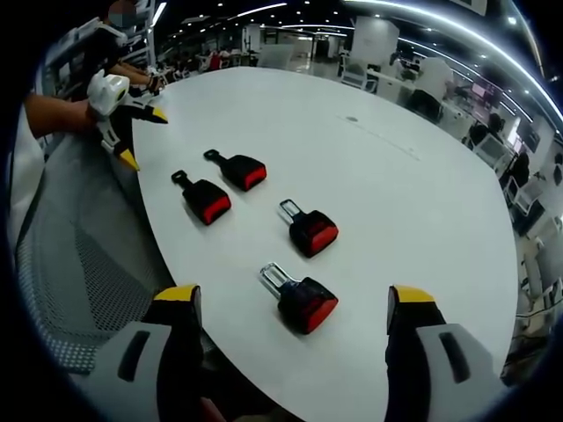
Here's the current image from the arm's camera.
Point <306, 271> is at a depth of 8.7 inches.
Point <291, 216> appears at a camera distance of 10.7 inches.
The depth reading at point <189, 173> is 13.1 inches.
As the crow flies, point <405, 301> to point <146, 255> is 12.0 inches.
